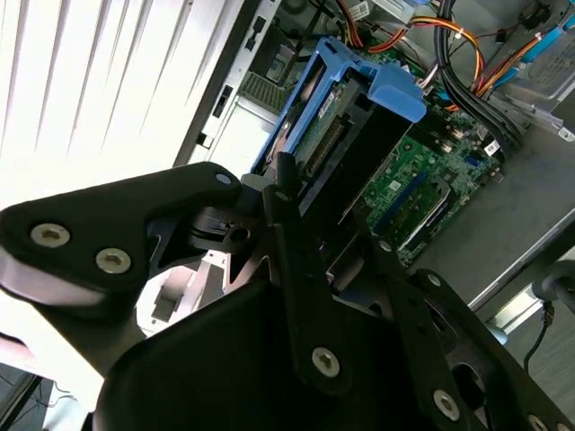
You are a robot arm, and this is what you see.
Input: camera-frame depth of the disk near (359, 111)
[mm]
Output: 120
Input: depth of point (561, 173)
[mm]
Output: 370
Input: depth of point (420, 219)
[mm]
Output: 422
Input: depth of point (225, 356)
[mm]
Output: 66
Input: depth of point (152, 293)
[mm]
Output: 585
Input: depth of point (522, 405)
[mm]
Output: 80
